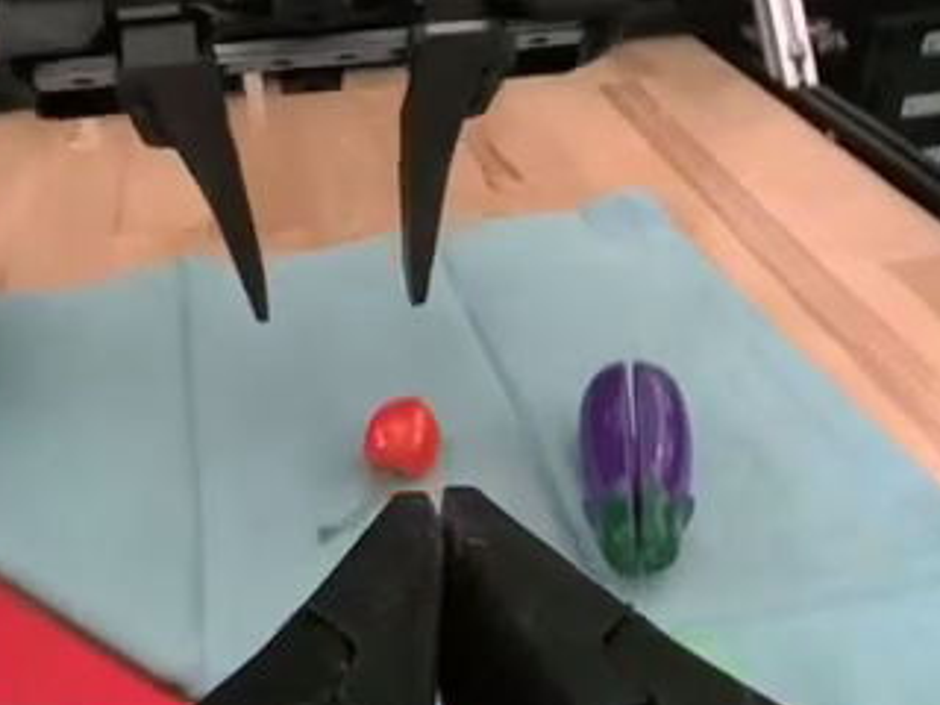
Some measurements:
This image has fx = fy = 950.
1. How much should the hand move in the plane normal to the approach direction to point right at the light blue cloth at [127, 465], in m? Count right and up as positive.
(-0.085, -0.083)
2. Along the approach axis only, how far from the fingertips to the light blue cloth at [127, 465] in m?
0.193
